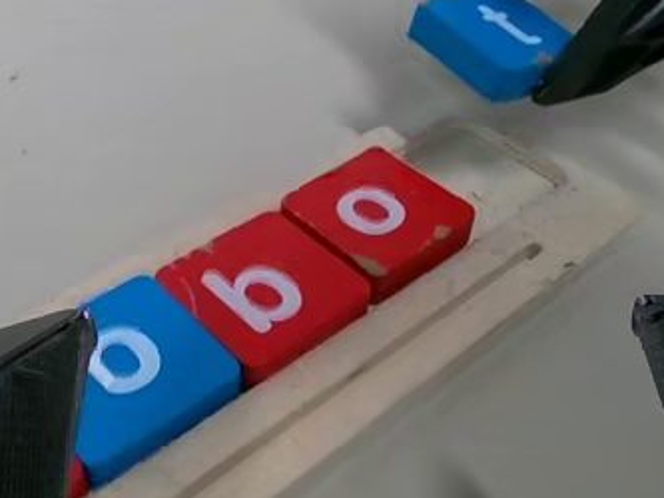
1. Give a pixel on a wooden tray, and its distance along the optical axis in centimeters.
x=537, y=238, 17.9 cm
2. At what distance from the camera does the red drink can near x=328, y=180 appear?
There isn't a red drink can in this view.
